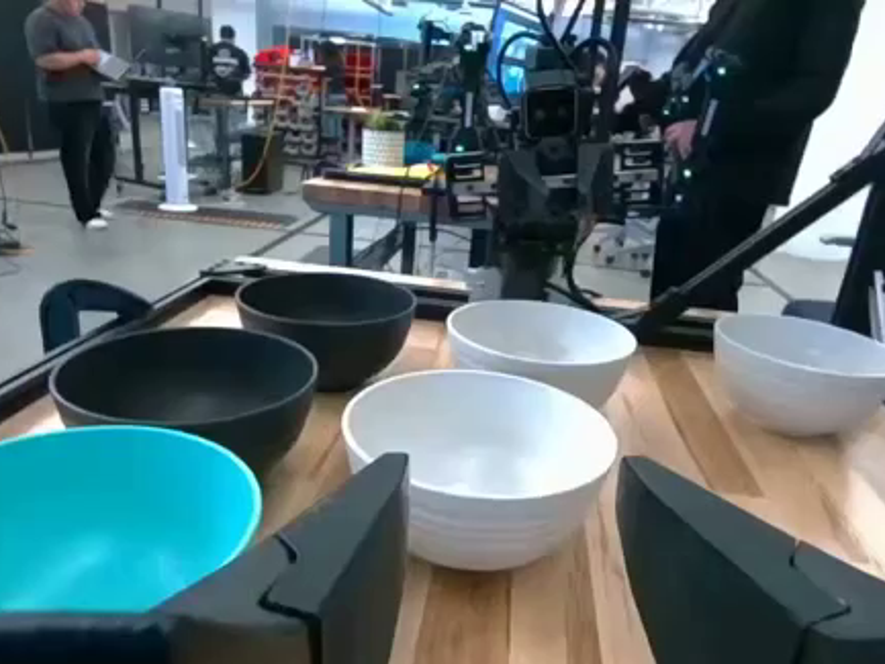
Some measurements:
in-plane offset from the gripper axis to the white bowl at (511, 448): 2.0 cm to the right and 14.2 cm down
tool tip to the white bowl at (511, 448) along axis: 30.1 cm
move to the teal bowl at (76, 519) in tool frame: 20.0 cm to the left, 12.1 cm down and 18.0 cm forward
